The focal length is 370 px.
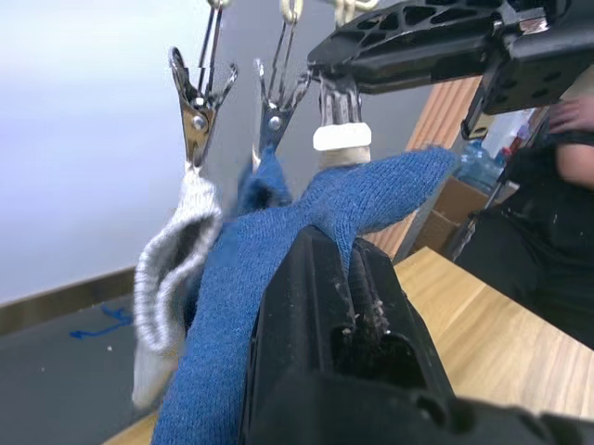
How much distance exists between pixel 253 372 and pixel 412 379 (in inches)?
1.03

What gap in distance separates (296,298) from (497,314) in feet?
1.517

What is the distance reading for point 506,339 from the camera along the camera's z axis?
0.410 meters

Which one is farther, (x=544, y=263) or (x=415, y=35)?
(x=544, y=263)

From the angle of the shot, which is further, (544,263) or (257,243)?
(544,263)

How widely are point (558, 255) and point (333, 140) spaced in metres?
1.022

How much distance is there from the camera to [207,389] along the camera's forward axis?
0.272 feet

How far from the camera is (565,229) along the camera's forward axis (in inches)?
35.27

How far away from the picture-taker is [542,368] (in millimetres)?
382

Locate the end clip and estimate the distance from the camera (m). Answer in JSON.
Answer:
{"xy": [339, 112], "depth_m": 0.129}

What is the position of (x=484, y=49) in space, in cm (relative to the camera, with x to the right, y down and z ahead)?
(6.6, -5.9, 12.3)

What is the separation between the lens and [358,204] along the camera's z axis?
89 mm

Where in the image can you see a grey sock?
(168,279)

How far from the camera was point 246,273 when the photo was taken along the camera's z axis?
10.2 centimetres

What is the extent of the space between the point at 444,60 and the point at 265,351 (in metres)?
0.118

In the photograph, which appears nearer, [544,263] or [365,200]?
[365,200]

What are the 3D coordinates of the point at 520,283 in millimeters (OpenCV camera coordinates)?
(568, 155, 900)

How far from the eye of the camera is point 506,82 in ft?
0.394

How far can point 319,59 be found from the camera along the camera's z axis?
132 mm
